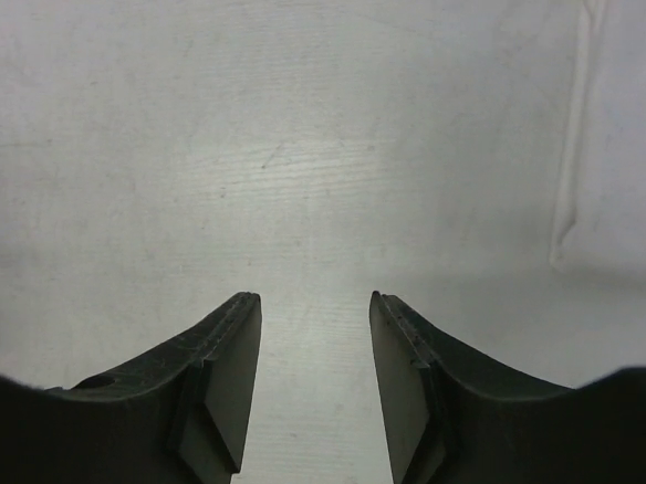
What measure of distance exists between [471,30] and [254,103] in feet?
0.49

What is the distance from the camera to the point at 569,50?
264 mm

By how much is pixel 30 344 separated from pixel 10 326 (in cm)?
2.3

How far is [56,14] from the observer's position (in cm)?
32.1

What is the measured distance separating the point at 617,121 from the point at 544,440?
0.932ft

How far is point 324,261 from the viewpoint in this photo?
0.997ft

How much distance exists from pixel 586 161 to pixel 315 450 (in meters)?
0.27

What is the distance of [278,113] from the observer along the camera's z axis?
29.9 centimetres

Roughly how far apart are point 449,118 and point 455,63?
3.5 centimetres

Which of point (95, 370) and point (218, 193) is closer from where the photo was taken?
point (218, 193)

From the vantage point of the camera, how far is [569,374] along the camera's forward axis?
0.927ft

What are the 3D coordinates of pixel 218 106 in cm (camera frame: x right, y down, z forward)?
(-7.4, -9.6, 30.6)

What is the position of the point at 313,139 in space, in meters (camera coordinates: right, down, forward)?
(-0.006, -0.070, 0.297)

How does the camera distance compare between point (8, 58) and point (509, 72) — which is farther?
point (8, 58)

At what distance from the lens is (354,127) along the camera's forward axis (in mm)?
291

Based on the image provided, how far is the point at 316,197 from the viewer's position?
30.0 cm

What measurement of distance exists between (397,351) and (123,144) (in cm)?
29.2

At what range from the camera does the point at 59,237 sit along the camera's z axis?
0.34 metres

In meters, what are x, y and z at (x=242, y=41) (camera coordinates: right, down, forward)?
(-0.055, -0.139, 0.299)

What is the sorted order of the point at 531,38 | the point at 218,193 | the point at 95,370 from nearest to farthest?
the point at 531,38 < the point at 218,193 < the point at 95,370

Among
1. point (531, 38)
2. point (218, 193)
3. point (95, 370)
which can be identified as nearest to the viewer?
point (531, 38)

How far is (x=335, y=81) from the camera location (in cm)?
29.0

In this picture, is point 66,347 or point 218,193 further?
point 66,347
